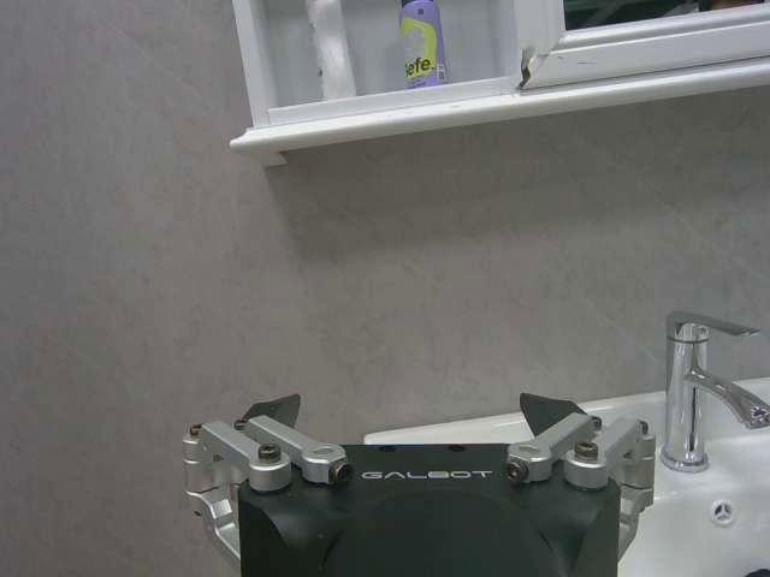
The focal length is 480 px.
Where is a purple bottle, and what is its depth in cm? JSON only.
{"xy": [421, 47], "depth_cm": 50.2}
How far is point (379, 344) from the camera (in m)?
0.627
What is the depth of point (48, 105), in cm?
57.2
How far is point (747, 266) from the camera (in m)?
0.618
